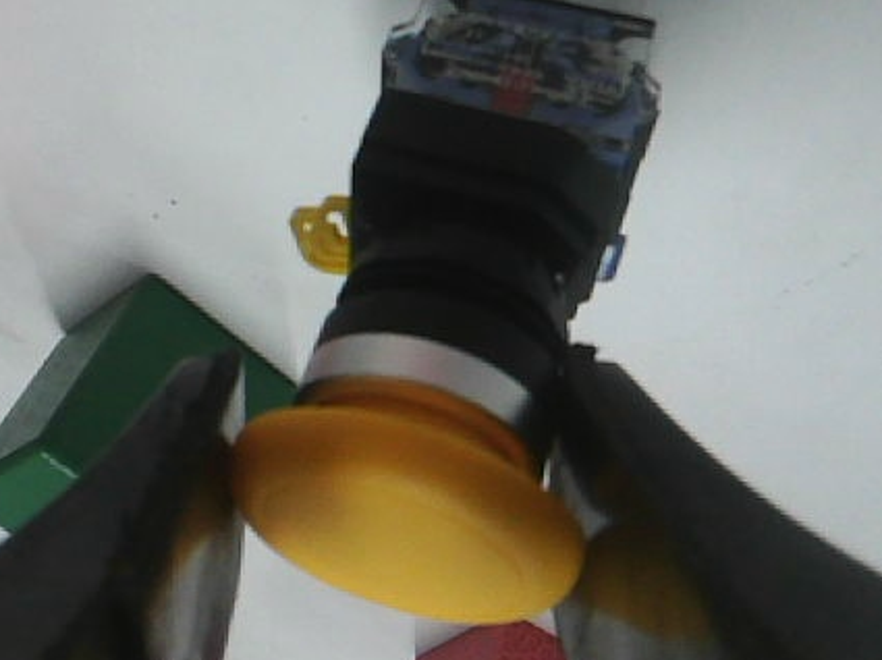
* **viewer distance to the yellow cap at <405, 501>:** 9.6 centimetres
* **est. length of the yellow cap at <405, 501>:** 3.6 centimetres
